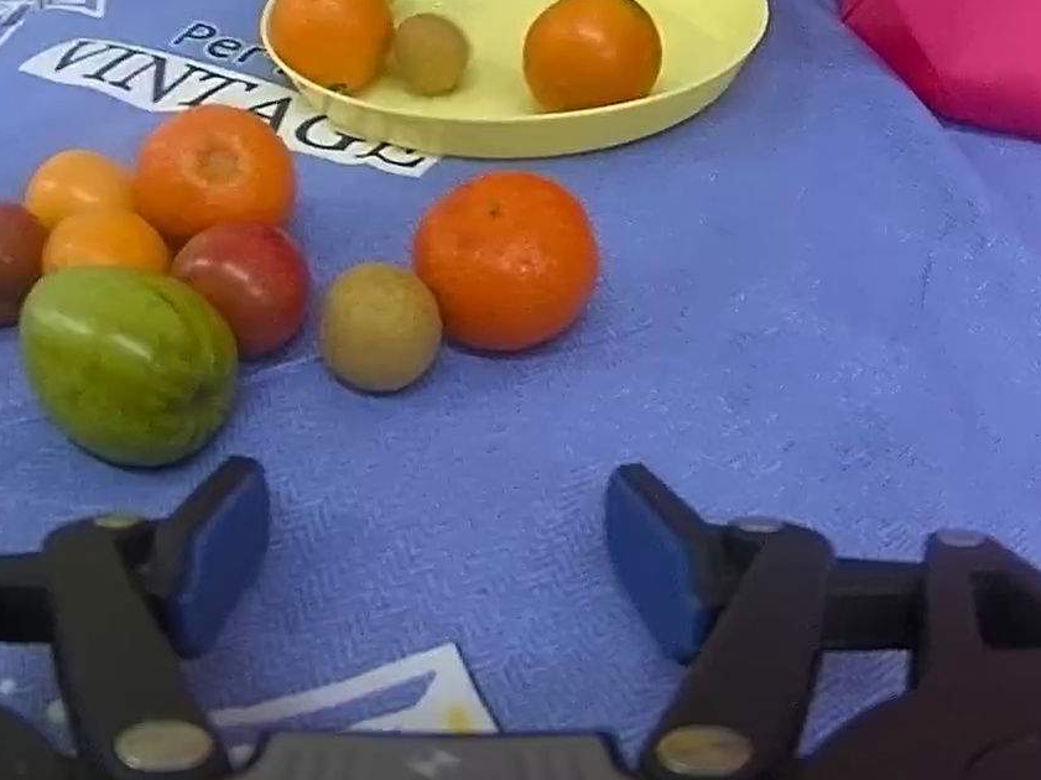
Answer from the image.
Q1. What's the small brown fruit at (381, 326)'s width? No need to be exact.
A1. 1 inch

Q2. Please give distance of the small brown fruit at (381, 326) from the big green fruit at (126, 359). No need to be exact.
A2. 2 inches

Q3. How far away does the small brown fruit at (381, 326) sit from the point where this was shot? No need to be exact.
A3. 8 inches

